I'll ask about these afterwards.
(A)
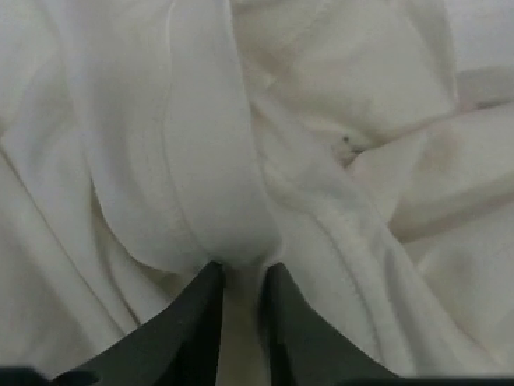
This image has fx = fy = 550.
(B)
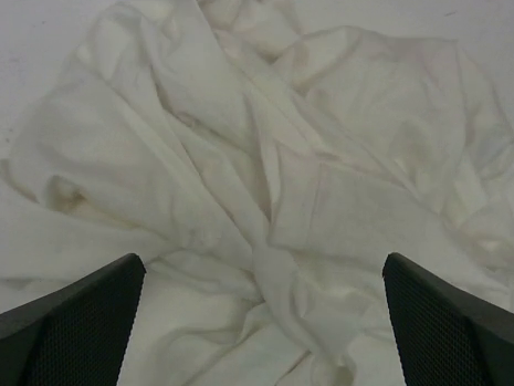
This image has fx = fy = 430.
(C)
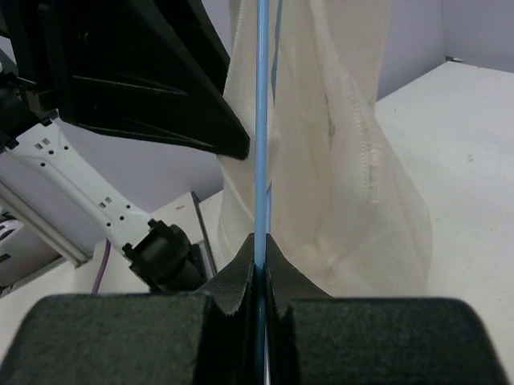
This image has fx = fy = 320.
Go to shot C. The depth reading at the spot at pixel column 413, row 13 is 73.2 cm.
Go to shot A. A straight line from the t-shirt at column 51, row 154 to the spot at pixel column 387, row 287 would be 9.2 cm long.
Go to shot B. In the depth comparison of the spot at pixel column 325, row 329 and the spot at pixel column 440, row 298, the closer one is the spot at pixel column 440, row 298.
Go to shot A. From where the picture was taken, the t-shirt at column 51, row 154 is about 13.8 cm away.
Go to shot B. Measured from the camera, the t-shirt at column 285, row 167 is 24.6 cm away.
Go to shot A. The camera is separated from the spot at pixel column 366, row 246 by 13.9 cm.
